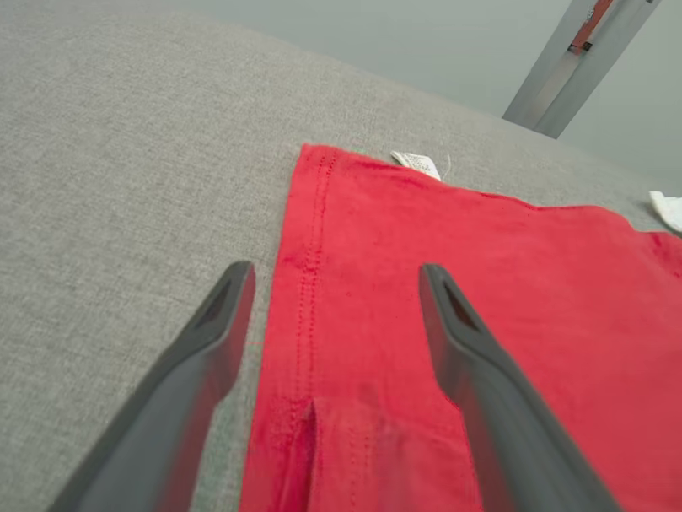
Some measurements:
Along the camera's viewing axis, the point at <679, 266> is 0.240m out.
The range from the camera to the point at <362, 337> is 0.155m.
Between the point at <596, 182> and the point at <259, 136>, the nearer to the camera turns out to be the point at <259, 136>.
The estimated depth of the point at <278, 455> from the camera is 0.121m.
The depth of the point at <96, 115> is 0.199m.
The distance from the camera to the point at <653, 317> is 0.203m.
